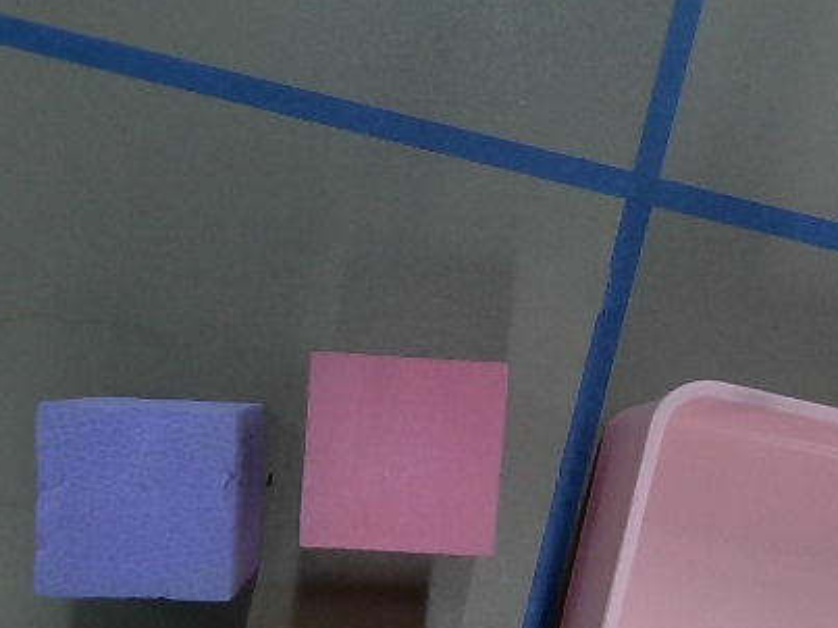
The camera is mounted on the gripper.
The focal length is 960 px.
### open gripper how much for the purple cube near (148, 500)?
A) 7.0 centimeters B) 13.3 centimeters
A

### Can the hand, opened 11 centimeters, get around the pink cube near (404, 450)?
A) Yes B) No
A

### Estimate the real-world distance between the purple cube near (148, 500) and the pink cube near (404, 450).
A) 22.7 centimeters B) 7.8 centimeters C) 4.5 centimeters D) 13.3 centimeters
B

